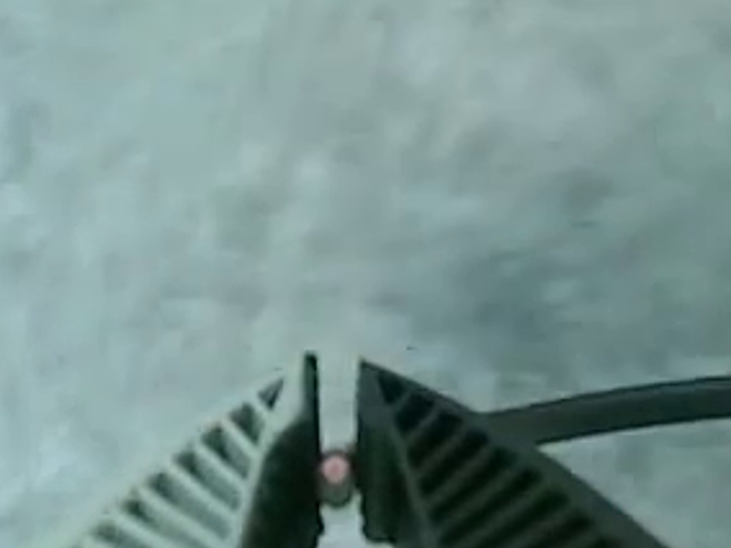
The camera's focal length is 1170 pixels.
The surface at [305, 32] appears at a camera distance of 15.8 centimeters.
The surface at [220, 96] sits 16.0 centimeters from the camera.
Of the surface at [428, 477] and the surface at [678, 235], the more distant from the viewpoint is the surface at [678, 235].
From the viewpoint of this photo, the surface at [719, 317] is 16.2 centimeters away.
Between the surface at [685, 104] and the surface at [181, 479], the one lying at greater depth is the surface at [685, 104].
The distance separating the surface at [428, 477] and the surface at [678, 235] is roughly 6.8 centimeters.
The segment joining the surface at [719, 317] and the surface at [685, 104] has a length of 3.0 centimeters.
